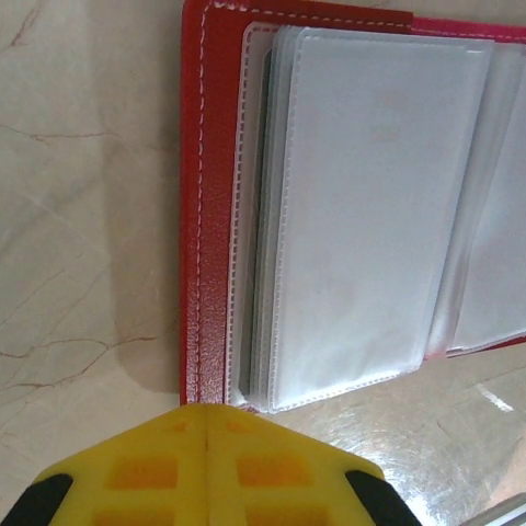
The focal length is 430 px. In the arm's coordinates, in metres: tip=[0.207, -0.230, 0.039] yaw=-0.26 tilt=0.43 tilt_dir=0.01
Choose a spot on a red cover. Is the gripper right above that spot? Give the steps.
Red cover: pixel (213, 24)
Going straight down, the gripper lands at: (176, 380)
Offset right in the picture ~ 0.008 m
Offset up in the picture ~ 0.080 m
Picture right, in the arm's axes = (cos(yaw), sin(yaw)) = (cos(-0.26), sin(-0.26)) = (0.966, -0.257)
Picture up, in the arm's axes = (-sin(yaw), cos(yaw)) = (0.257, 0.966)
Move = offset right * picture right + offset up * picture up = 0.008 * (0.966, -0.257) + 0.080 * (0.257, 0.966) = (0.028, 0.075) m
Goal = tip + move = (0.207, -0.230) + (0.028, 0.075) = (0.235, -0.155) m
Distance to move = sqrt(0.028**2 + 0.075**2) = 0.080 m
Lined up (within 0.02 m)? 0.080 >= 0.02, so no
